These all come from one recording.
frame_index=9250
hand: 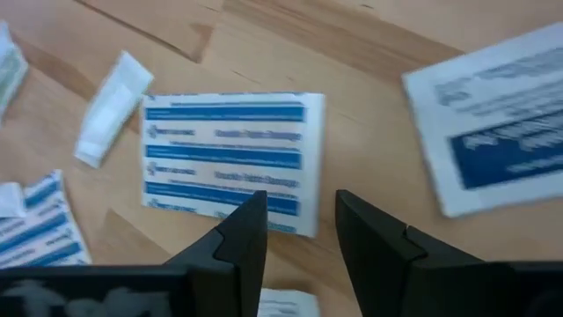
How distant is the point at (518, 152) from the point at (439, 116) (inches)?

roughly 1.0 inches

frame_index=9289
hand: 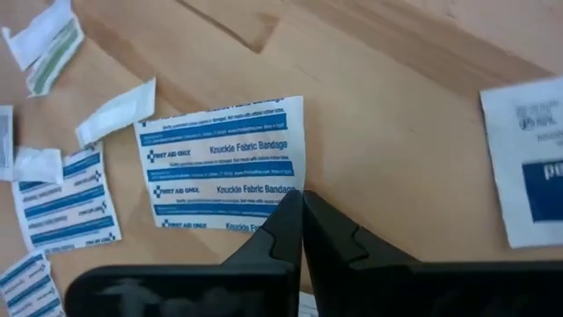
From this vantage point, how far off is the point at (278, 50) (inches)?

roughly 4.7 inches

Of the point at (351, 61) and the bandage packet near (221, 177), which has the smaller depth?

the point at (351, 61)

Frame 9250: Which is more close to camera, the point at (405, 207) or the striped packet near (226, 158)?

the point at (405, 207)

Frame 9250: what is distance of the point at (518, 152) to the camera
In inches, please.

roughly 3.5 inches

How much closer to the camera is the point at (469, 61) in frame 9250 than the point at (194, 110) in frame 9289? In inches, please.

1.7 inches

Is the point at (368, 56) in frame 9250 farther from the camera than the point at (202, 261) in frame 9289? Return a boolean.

false

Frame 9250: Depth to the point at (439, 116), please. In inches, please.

roughly 3.8 inches

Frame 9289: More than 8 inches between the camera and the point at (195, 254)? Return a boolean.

false

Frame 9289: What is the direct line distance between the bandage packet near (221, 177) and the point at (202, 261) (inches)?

roughly 1.7 inches

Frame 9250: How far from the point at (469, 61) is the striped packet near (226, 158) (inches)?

roughly 3.8 inches

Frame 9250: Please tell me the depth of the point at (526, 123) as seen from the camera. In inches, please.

roughly 3.5 inches

